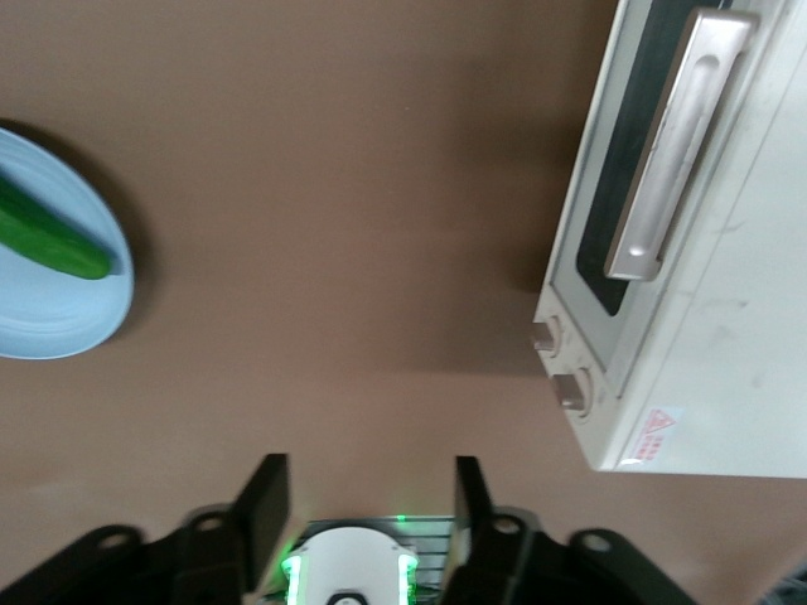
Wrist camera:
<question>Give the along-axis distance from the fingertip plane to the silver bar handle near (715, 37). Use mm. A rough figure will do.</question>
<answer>83 millimeters.</answer>
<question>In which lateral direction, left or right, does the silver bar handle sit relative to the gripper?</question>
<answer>Right.</answer>
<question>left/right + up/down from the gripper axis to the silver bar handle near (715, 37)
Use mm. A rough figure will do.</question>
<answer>Right: 147 millimeters and up: 164 millimeters.</answer>
